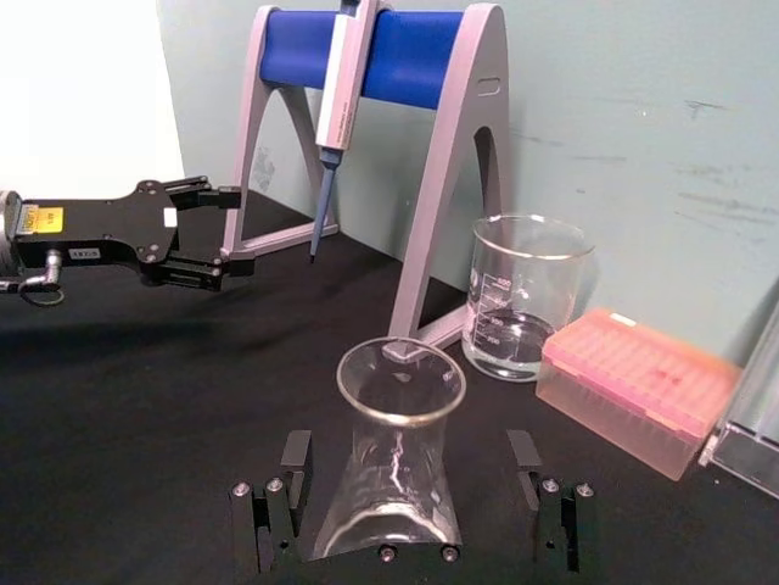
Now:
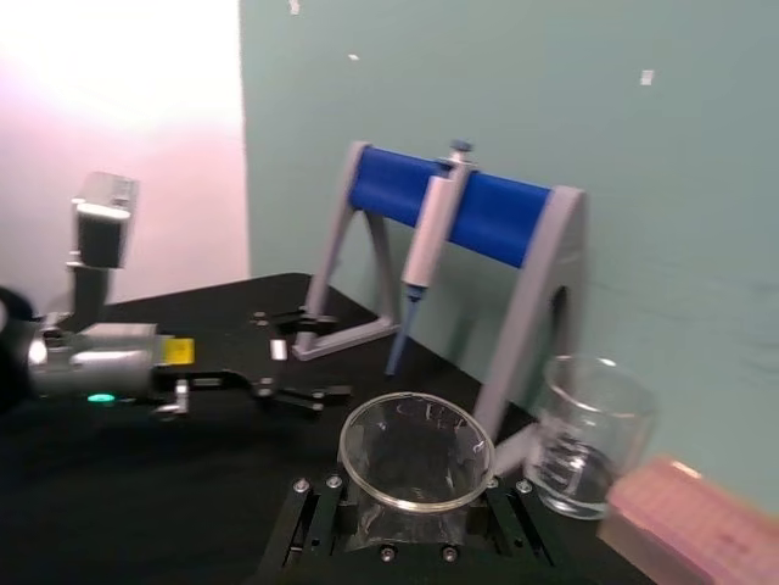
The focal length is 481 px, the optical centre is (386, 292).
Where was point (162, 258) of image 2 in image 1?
[84, 187]
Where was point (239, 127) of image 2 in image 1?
[152, 32]
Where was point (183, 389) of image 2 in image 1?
[53, 260]
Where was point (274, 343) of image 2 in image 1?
[165, 211]
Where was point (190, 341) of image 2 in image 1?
[60, 210]
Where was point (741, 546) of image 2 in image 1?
[674, 379]
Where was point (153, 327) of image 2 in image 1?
[7, 193]
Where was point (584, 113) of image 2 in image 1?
out of view
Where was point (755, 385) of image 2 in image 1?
[690, 219]
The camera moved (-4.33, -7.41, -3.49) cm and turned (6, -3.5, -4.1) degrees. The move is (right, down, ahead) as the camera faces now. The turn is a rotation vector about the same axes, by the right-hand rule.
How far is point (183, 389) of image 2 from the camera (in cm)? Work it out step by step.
Match in image 1: (53, 260)
Lens distortion: small
Corrected for the turn = (53, 260) rotated by (-6, 3.5, 4.1) degrees = (97, 289)
Parallax in y = 289 − 389 = -100 px
Pixels from centre = 289 − 292 = -3 px
Depth = (focal length × move down − pixels from centre × move ahead) ÷ parallax = (481 × (-7.41) − (-3) × (-3.49)) ÷ (-100) = (-3564.21 − 10.47) ÷ (-100) = -3574.68 ÷ (-100) = 35.7 cm
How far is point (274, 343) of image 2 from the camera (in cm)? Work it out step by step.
Match in image 1: (165, 211)
Lens distortion: small
Corrected for the turn = (165, 211) rotated by (-6, 3.5, 4.1) degrees = (207, 250)
Parallax in y = 250 − 343 = -93 px
Pixels from centre = 250 − 292 = -42 px
Depth = (focal length × move down − pixels from centre × move ahead) ÷ parallax = (481 × (-7.41) − (-42) × (-3.49)) ÷ (-93) = (-3564.21 − 146.58) ÷ (-93) = -3710.79 ÷ (-93) = 39.9 cm
